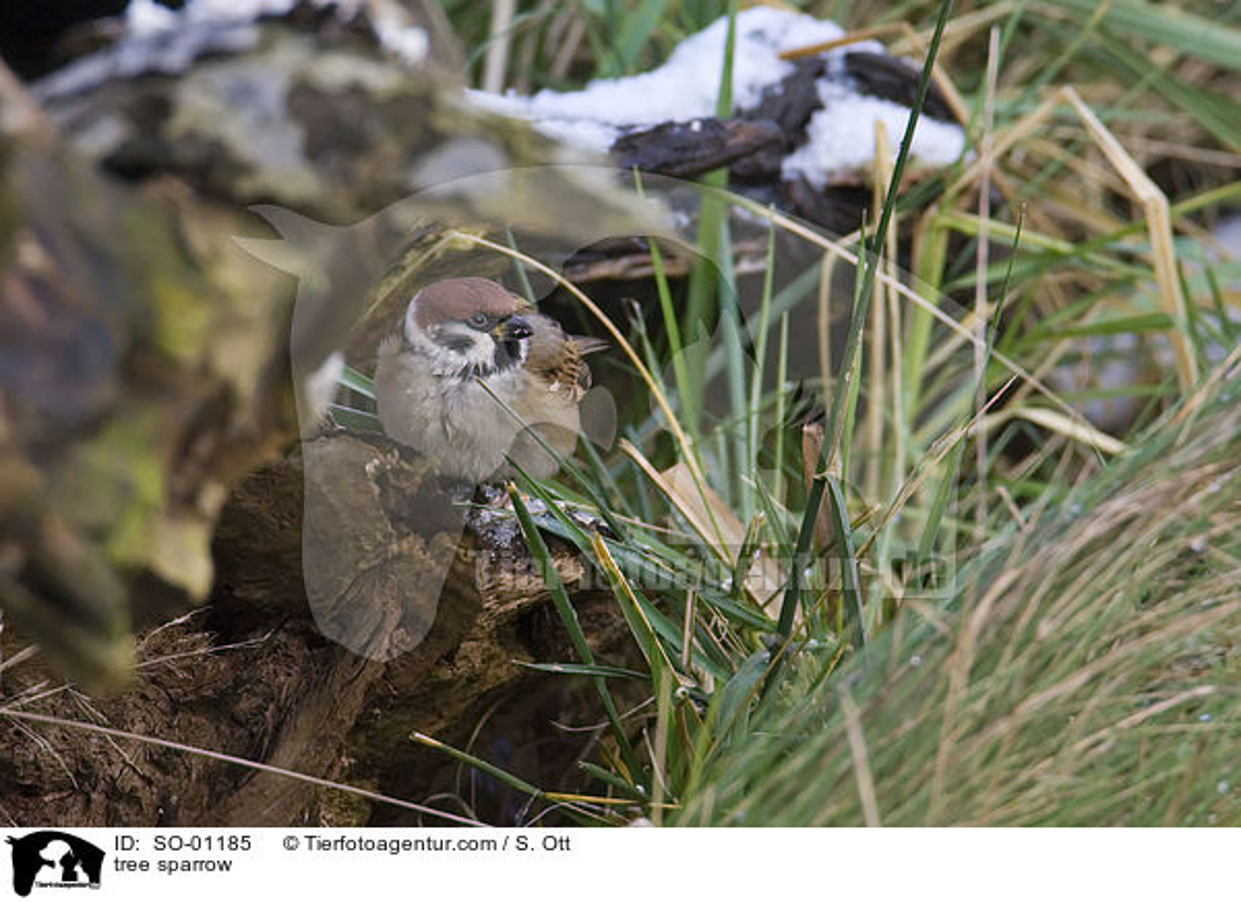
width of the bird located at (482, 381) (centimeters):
5.6
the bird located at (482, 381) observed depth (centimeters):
49.9
